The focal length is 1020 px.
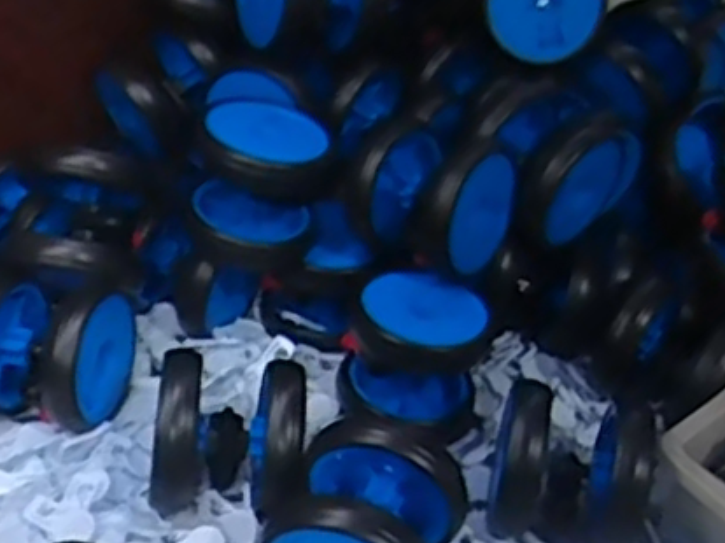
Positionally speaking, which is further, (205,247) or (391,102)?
(391,102)

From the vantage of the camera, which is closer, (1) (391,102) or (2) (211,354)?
(2) (211,354)

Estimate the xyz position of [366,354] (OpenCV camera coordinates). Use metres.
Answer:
(0.004, 0.078, 0.951)

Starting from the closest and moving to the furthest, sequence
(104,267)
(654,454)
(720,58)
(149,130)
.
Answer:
(654,454) < (104,267) < (149,130) < (720,58)

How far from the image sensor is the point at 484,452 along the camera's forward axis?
95.8 centimetres

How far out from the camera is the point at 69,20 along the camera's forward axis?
1.116 m

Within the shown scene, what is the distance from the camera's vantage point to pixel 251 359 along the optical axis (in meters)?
1.032

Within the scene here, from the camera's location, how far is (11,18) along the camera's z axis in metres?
1.068

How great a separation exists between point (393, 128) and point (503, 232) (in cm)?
15.0

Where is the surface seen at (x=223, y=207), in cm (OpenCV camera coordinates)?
(-14.1, -6.4, 103.1)

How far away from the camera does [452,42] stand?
3.919ft

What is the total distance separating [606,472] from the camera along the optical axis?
0.849 metres

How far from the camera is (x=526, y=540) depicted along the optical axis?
2.884 feet

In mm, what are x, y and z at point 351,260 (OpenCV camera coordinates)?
(-11, -11, 1020)

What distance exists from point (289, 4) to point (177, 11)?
0.206 metres

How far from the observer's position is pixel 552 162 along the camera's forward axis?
1.014m

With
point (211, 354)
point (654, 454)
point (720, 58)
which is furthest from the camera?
point (720, 58)

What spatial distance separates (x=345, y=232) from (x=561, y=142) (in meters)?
0.236

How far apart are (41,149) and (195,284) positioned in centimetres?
19.7

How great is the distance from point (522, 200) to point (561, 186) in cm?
4.1

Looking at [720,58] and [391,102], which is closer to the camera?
[391,102]

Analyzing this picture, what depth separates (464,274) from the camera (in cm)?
96.2

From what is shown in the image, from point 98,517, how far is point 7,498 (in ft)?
0.271
